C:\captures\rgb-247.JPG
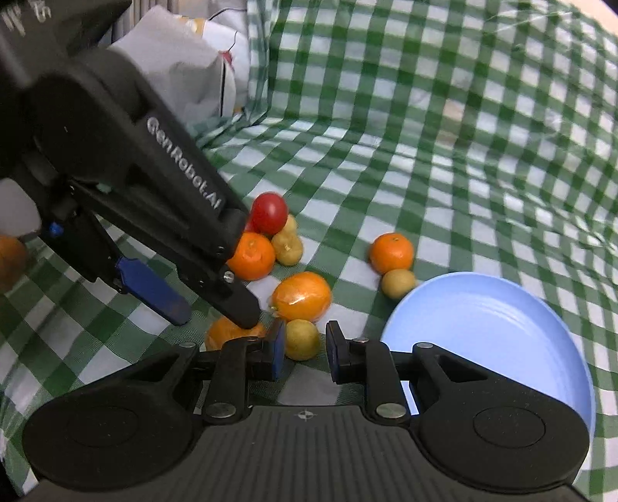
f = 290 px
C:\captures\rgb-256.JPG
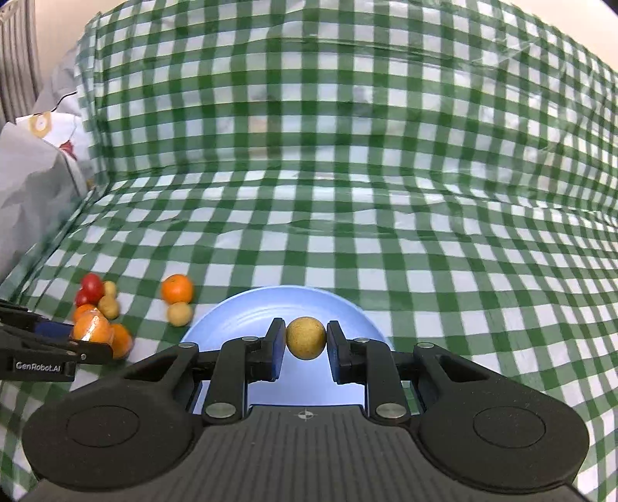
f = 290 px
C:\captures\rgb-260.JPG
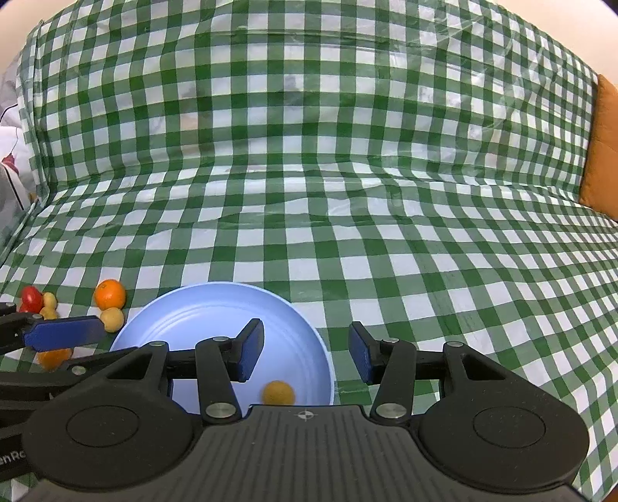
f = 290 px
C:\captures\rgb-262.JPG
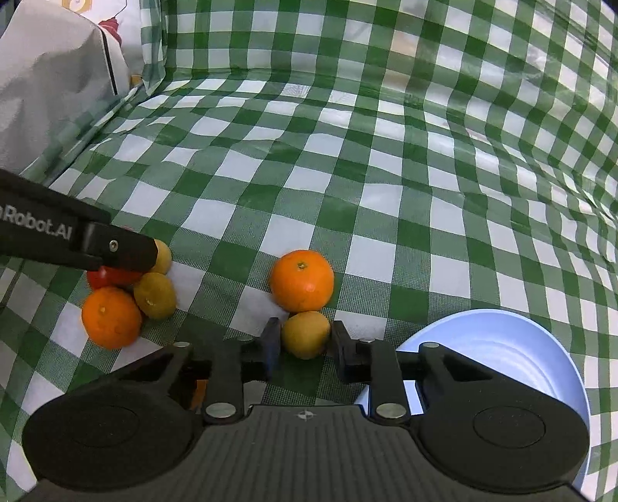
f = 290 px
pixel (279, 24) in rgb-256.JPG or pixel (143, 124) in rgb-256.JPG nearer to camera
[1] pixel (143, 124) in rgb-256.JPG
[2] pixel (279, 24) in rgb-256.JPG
2
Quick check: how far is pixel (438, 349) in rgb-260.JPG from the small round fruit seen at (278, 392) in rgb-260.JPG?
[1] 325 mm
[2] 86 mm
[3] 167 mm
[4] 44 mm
3
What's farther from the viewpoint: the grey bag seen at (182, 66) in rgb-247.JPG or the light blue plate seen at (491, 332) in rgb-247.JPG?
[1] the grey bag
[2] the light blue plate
1
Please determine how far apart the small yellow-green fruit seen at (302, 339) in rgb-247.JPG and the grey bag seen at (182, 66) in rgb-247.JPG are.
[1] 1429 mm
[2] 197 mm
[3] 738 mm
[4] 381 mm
4
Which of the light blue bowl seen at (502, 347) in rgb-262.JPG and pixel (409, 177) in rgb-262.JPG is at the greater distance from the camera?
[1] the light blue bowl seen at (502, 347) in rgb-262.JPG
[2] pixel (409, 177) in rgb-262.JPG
2
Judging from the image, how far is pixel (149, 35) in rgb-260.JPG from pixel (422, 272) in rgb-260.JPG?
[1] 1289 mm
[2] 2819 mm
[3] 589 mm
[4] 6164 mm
3
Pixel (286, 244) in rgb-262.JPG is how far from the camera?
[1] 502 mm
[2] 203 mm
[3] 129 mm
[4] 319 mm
2
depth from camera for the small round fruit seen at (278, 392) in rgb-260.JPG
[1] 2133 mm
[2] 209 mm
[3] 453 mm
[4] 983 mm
2
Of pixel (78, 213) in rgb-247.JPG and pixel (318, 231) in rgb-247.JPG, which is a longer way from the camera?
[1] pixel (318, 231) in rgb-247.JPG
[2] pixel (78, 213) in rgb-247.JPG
1
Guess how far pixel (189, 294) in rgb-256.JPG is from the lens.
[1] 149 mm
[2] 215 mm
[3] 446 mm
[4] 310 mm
4
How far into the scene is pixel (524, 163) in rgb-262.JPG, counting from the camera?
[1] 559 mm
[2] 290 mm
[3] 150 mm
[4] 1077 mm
2
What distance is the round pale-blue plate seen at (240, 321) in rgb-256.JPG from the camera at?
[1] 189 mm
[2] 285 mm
2
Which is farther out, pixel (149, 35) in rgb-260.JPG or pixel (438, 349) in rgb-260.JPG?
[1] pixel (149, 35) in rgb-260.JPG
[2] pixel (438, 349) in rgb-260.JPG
1
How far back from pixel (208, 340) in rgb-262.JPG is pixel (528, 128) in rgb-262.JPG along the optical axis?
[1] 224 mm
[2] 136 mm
2
